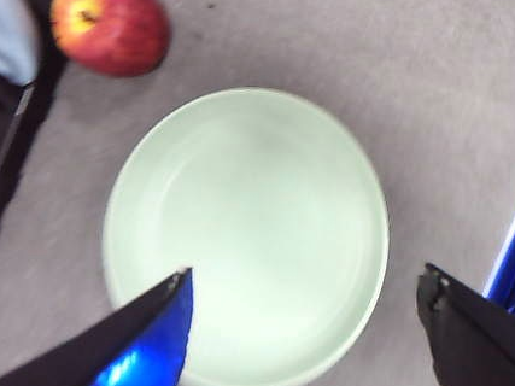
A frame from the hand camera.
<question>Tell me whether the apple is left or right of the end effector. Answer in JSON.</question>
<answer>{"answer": "left"}</answer>
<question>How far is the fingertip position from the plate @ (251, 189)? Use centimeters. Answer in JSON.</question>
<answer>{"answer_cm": 25.2}</answer>
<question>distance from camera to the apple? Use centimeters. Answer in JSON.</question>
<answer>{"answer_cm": 35.8}</answer>
